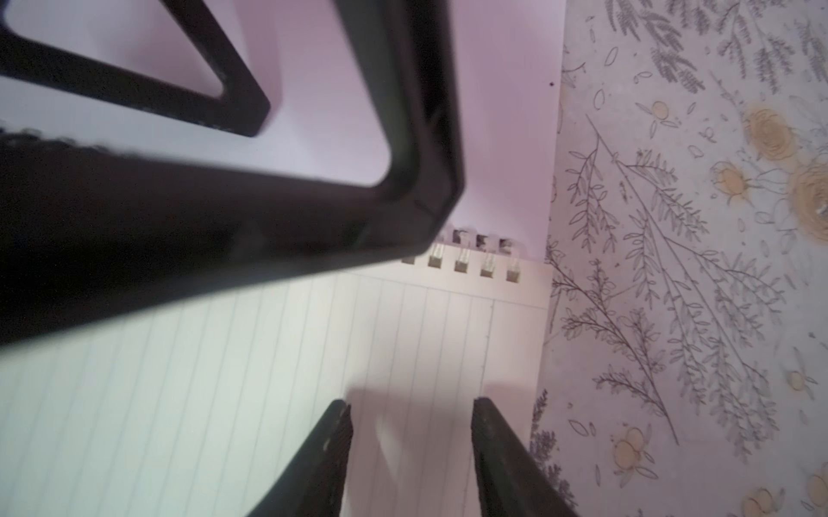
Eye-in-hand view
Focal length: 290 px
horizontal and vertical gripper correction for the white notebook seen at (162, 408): Left by 81 mm, then up by 3 mm
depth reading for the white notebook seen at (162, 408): 95 mm
